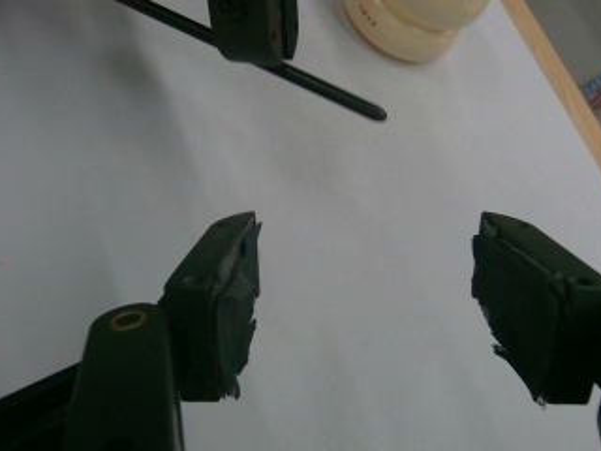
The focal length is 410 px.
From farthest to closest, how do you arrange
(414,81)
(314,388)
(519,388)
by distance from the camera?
(414,81) → (519,388) → (314,388)

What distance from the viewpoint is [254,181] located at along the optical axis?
223mm

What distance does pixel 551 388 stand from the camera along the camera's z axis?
7.2 cm

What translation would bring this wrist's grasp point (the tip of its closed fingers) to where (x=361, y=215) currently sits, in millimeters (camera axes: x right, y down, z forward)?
(19, -13, 129)

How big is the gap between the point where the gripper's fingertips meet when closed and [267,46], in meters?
0.076

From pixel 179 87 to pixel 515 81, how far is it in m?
0.302

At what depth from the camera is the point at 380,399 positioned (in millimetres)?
202

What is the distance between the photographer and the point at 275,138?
23.8cm

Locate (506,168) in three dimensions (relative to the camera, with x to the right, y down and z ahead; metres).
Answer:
(0.161, -0.045, 0.309)

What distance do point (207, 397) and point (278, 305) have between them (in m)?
0.125

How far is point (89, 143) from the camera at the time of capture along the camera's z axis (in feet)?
0.649

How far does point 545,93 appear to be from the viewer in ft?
1.230

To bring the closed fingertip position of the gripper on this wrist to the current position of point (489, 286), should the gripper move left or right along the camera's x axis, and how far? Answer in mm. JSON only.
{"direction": "right", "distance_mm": 27}

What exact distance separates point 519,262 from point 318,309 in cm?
13.8

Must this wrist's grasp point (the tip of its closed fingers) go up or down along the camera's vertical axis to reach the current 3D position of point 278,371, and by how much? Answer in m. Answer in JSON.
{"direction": "down", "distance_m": 0.061}

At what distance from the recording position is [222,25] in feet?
0.442

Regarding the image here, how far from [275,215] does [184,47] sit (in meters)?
0.112

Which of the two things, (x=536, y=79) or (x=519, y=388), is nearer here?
(x=519, y=388)

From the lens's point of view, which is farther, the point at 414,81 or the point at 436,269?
the point at 414,81

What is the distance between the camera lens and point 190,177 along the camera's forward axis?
210mm

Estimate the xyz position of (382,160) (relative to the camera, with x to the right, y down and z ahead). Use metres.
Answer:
(0.053, -0.042, 0.263)

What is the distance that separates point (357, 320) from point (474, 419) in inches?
3.38

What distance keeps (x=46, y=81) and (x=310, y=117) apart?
0.138m

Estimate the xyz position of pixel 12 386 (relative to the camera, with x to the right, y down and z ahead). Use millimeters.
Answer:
(-104, 58, 154)

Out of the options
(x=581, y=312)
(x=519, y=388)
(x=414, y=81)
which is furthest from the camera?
(x=414, y=81)

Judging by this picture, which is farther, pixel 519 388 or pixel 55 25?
pixel 519 388

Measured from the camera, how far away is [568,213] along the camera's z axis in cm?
31.7
